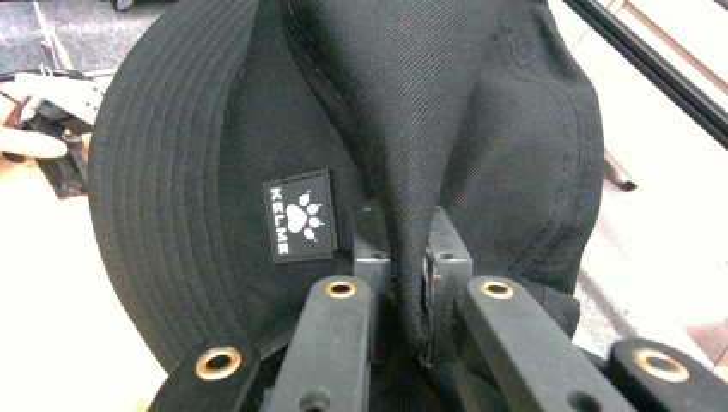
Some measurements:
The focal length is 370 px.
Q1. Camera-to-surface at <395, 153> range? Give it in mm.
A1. Around 96 millimetres.

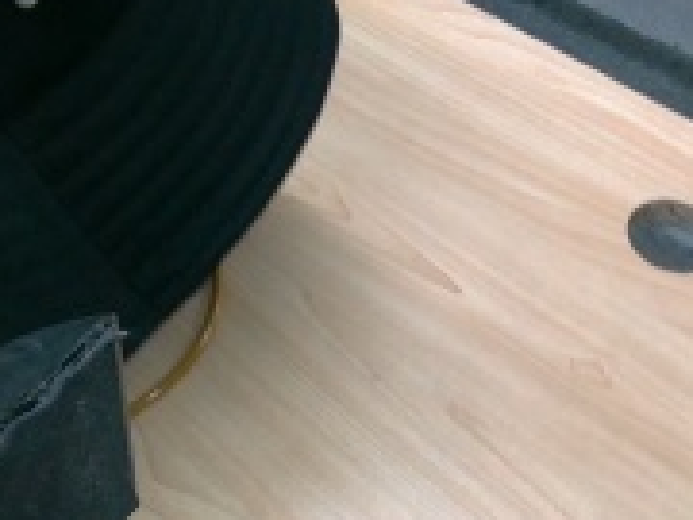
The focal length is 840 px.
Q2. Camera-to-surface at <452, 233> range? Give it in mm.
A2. Around 435 millimetres.

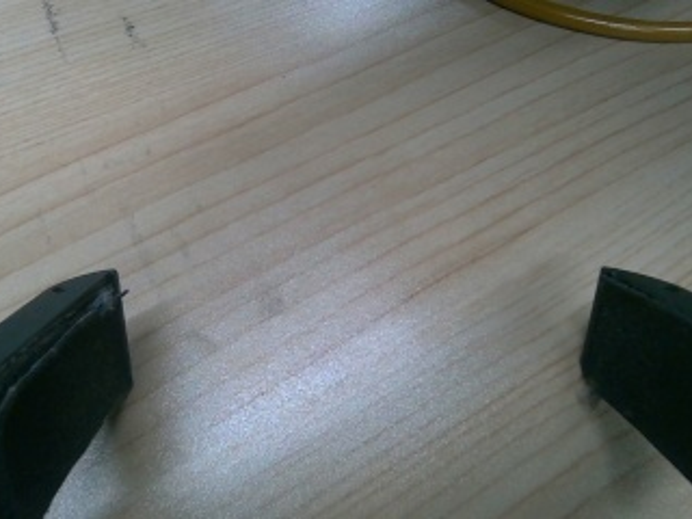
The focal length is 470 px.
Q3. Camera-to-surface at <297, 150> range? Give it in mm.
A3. Around 134 millimetres.

